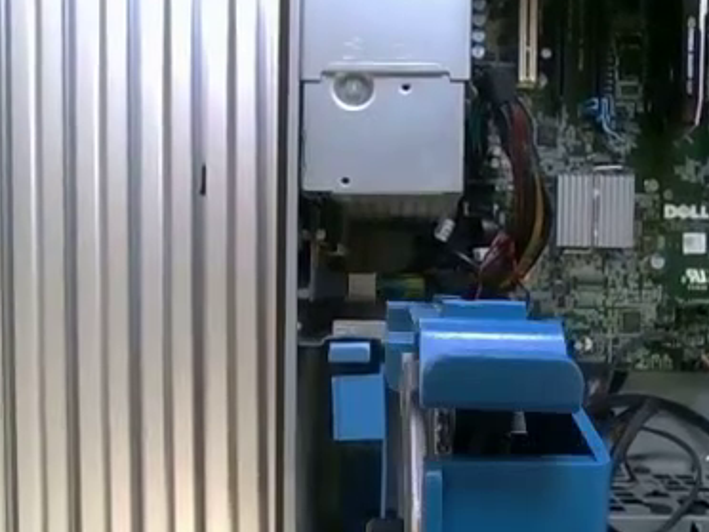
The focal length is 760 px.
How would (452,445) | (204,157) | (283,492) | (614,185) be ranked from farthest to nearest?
(204,157) → (614,185) → (283,492) → (452,445)

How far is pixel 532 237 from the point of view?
36.7cm

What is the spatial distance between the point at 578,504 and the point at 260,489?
1.227 feet

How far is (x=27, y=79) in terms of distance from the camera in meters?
0.457

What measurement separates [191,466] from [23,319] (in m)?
0.131

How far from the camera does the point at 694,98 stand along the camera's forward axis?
360 millimetres

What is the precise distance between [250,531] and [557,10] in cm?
35.0

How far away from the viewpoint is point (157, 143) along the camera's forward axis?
1.493 ft

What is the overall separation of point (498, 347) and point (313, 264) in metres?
0.229

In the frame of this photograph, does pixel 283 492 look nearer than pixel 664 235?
Yes

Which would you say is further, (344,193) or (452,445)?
(344,193)

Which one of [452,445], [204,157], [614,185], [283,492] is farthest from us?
[204,157]

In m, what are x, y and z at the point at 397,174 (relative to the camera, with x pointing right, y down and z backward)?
(0.017, -0.034, -0.291)

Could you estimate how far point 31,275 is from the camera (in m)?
0.449

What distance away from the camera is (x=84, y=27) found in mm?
460

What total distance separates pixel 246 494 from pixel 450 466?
37.3cm

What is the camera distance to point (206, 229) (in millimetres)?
452

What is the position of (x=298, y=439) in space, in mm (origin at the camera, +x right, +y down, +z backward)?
(-22, 68, -293)

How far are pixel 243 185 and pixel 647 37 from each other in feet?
0.811

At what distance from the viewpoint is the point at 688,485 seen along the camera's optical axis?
40.6cm

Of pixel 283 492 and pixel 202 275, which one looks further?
pixel 202 275

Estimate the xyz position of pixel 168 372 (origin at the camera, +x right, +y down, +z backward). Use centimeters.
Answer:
(-10.9, 6.3, -44.6)

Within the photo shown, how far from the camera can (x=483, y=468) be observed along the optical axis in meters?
0.092
